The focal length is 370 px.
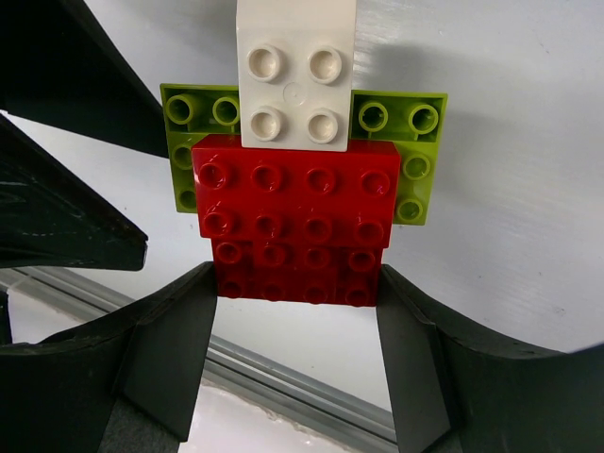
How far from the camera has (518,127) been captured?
186mm

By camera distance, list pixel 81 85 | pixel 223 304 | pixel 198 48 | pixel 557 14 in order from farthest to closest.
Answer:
pixel 223 304
pixel 198 48
pixel 557 14
pixel 81 85

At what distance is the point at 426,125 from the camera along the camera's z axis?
0.119 metres

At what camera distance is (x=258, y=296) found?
139 mm

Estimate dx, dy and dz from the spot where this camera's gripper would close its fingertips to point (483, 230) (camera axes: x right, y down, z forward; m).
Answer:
(0.103, -0.015, 0.057)

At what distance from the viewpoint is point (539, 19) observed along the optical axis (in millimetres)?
170

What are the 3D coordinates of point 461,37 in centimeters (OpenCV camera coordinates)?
(7.4, -9.2, 18.1)

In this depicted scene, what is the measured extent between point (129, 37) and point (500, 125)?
230 mm

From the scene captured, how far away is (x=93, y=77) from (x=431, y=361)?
14.3cm

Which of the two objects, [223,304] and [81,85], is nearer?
[81,85]

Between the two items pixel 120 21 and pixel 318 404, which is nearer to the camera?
pixel 120 21

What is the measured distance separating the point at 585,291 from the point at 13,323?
47.8 cm

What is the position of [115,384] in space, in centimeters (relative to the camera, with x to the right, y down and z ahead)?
(-3.8, 3.1, 7.1)

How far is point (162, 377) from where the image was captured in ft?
0.306

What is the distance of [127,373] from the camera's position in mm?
76

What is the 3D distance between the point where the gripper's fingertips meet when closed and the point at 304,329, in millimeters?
129

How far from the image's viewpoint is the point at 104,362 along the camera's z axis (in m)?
0.067

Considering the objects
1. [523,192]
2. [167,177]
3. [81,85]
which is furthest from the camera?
[167,177]

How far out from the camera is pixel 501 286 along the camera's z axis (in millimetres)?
213

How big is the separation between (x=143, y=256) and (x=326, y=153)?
2.53 inches

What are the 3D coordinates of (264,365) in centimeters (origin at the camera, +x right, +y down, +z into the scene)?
(-3.6, 11.1, 28.8)

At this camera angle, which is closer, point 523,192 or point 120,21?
point 523,192

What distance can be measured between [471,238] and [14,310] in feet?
1.358

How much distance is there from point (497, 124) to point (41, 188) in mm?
194

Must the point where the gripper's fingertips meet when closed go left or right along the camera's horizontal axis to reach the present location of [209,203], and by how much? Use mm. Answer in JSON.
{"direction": "left", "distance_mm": 26}

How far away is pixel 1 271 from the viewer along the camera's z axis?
35.4cm

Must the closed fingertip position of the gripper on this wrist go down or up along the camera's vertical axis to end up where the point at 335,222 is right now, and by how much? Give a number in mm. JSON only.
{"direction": "up", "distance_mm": 20}
